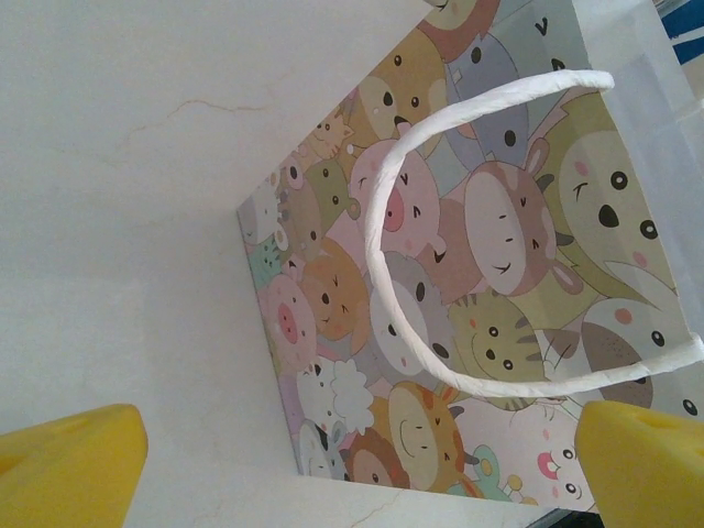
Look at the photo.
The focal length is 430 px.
Turning the photo 90 degrees so its right edge becomes the bottom, would the white handle be below or above the gripper?
Below
Would shifting the gripper slightly leftward, as seen by the camera, bring it nearer to the white handle?
No
